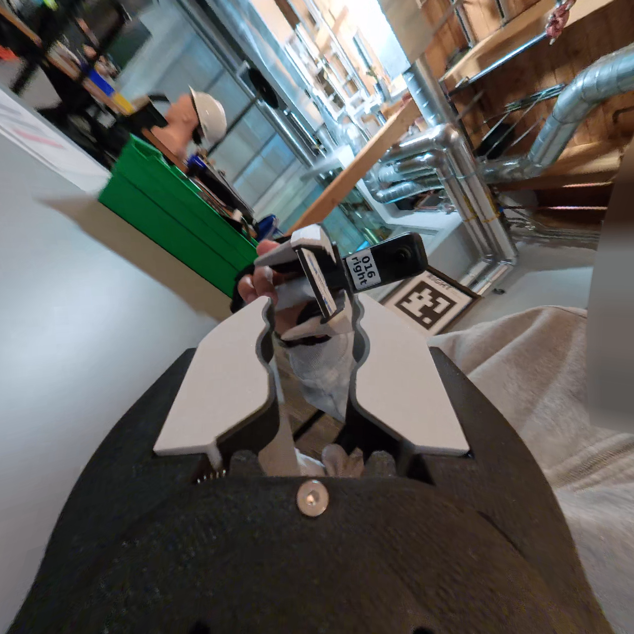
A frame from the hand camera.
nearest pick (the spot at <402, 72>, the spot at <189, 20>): the spot at <402, 72>
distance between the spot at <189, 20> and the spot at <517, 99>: 19.8 ft
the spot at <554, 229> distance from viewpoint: 8.9 ft
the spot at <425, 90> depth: 7.5 ft
